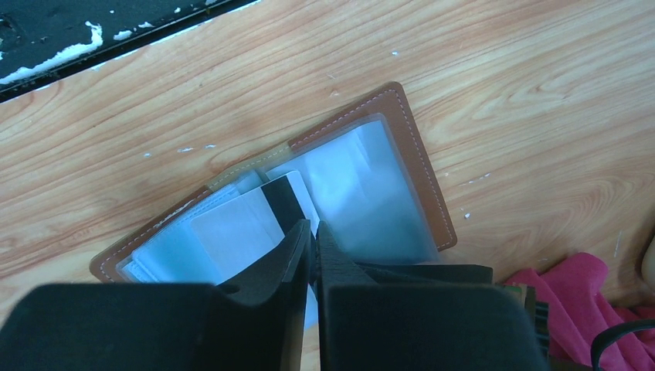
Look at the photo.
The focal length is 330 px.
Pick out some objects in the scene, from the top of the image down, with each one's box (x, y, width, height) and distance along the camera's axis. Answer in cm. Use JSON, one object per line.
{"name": "brown leather passport cover", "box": [90, 82, 366, 200], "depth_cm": 15.5}
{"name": "pink cloth", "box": [507, 253, 148, 118], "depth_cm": 19.2}

